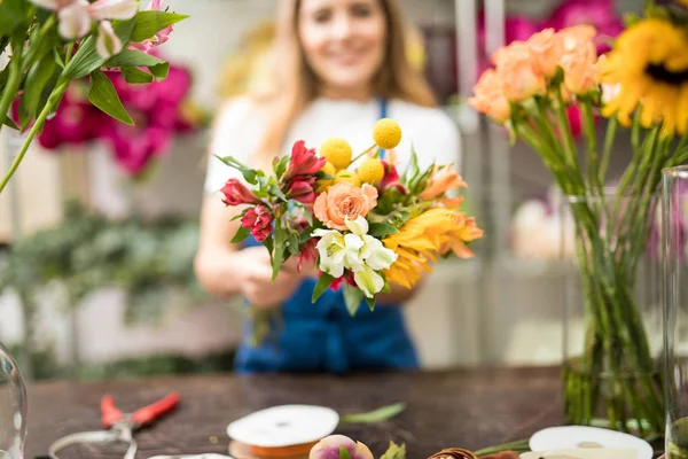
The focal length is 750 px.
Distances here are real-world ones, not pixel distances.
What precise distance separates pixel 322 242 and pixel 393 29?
847 mm

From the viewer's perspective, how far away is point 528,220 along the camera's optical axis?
1948 mm

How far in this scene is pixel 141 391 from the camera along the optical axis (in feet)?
3.25

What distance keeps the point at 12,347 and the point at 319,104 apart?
1086 mm

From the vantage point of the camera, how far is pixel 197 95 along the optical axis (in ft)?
6.87

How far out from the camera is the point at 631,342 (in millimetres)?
748

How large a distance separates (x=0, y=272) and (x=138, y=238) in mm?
330

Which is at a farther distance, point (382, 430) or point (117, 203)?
point (117, 203)

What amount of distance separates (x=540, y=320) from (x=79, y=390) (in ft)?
4.84

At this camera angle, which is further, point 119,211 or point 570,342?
point 119,211

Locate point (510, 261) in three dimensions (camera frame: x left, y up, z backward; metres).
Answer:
(-0.47, -0.09, -2.11)

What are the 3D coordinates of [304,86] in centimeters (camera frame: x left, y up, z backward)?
(7, 26, -135)

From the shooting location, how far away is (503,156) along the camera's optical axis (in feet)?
6.82

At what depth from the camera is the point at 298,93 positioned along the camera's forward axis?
52.5 inches

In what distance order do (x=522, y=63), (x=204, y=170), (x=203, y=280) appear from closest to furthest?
(x=522, y=63) < (x=203, y=280) < (x=204, y=170)

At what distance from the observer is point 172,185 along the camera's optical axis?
2.04m

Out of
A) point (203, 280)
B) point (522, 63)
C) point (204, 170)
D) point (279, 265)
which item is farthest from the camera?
point (204, 170)

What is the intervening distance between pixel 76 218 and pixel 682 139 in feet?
4.94

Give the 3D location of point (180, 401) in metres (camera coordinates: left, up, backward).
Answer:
(0.20, -0.21, -0.94)

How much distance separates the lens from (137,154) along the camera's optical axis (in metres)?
1.73

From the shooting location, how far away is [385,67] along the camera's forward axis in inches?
54.1

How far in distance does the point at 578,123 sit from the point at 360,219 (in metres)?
1.04

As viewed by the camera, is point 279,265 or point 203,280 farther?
point 203,280
